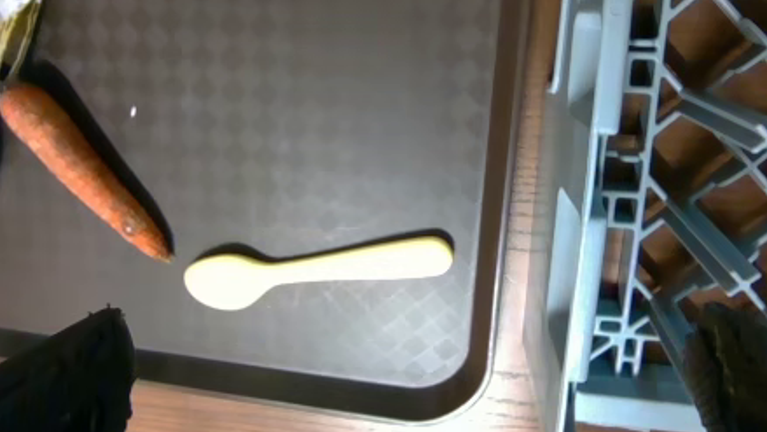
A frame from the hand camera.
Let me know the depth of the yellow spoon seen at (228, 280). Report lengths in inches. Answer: 12.9 inches.
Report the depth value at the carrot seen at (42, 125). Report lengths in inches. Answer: It's roughly 11.9 inches from the lens.
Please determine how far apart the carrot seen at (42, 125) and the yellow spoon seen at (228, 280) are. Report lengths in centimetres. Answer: Roughly 13.1 centimetres.
